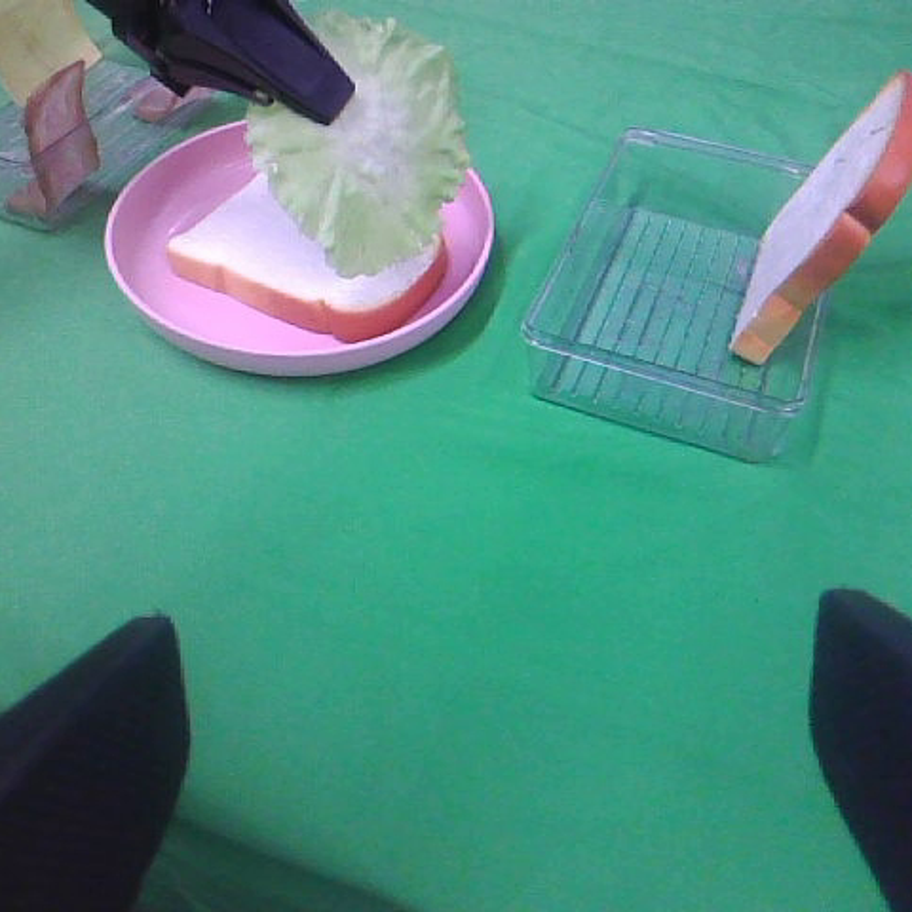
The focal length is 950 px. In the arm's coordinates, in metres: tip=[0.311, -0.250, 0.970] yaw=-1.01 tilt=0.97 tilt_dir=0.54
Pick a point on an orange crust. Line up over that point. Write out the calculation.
Orange crust: pixel (905, 156)
Where the gripper would land: below the image
Error right in the image ≈ 0.190 m
Error up in the image ≈ 0.282 m
Image right, in the arm's axes = (cos(yaw), sin(yaw)) = (cos(-1.01), sin(-1.01)) = (0.532, -0.847)
Image up, in the arm's axes = (-sin(yaw), cos(yaw)) = (0.847, 0.532)
Move = error right · image right + error up · image up = 0.190 · (0.532, -0.847) + 0.282 · (0.847, 0.532) = (0.340, -0.011) m
New position = tip + move = (0.311, -0.250) + (0.340, -0.011) = (0.651, -0.261) m
Distance to move = √(0.340² + (-0.011)²) = 0.340 m
Lined up before the move (within 0.02 m)? 0.340 ≥ 0.02, so no
